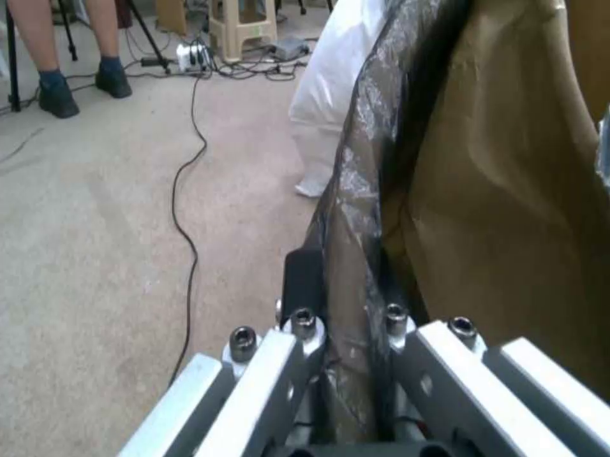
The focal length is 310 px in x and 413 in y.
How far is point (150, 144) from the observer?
118.5 cm

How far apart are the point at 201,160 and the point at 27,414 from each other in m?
0.726

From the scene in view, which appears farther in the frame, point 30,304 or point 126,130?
point 126,130

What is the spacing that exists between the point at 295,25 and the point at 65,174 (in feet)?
6.429

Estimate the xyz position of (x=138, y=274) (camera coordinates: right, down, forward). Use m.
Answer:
(-0.403, 0.084, 0.759)

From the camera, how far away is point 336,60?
75.3cm

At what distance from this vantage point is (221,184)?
1.021m

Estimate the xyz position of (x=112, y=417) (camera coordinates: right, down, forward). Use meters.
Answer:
(-0.334, 0.247, 0.539)

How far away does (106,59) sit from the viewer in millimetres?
1464

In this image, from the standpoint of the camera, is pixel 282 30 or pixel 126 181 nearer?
pixel 126 181

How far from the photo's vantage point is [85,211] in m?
0.910

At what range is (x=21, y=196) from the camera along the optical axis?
0.946m

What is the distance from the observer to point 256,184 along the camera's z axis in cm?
102.6

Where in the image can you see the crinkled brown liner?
[350, 254]

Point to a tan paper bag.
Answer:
(510, 210)

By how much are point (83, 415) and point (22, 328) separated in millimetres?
248

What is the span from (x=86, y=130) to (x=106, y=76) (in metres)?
0.345

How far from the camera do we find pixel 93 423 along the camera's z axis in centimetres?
53.3

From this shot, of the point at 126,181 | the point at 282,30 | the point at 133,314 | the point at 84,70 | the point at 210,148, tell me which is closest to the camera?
the point at 133,314
